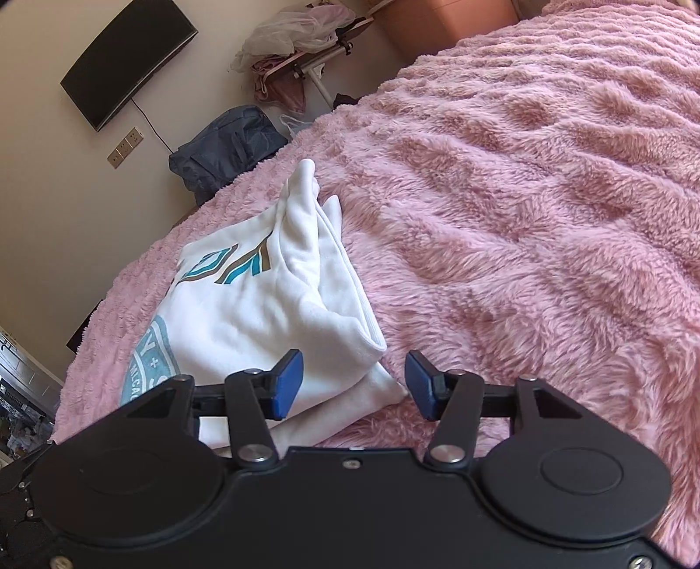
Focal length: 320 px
From the viewpoint of this photo, the spot at (556, 186) is 19.8 cm away.
From the viewpoint of this photo, the spot at (462, 196) is 24.6 cm away.
From the viewpoint of this photo, the spot at (499, 222) is 21.0 cm away.
